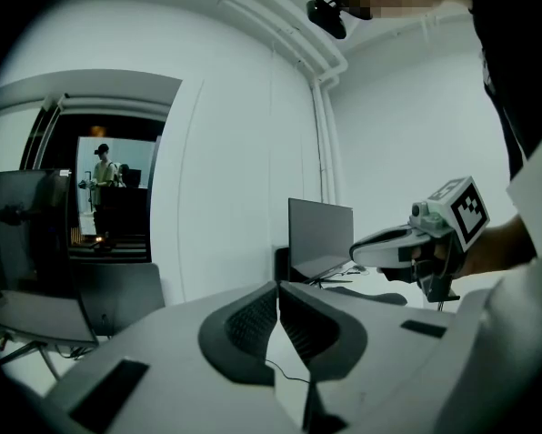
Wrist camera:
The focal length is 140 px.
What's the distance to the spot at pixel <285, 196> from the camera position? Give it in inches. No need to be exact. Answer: Roughly 32 in.
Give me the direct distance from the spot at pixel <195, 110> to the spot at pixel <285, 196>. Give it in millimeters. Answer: It comes to 641 mm.
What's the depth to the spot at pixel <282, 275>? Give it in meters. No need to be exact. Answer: About 0.60 m from the camera.
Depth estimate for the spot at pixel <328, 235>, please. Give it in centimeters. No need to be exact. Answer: Estimated at 67 cm.
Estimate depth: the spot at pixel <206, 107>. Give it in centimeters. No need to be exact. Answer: Around 51 cm.
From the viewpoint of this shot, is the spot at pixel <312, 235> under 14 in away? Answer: No.
